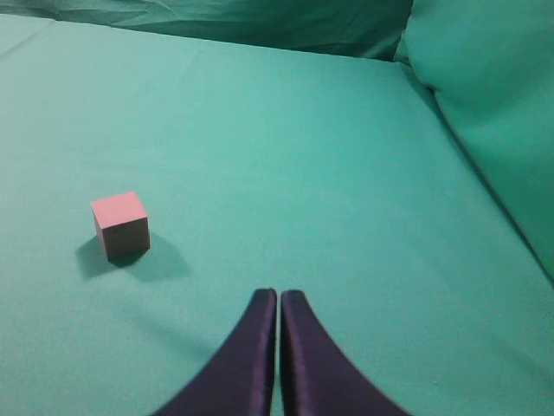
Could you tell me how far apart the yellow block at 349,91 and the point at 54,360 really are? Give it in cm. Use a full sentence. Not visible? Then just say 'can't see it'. can't see it
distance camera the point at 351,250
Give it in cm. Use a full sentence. The distance from the camera to the point at 351,250 comes out to 32.1 centimeters.
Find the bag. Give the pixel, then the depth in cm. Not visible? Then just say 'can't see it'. can't see it
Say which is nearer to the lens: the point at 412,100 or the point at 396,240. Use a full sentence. From the camera's viewpoint, the closer of the point at 412,100 and the point at 396,240 is the point at 396,240.
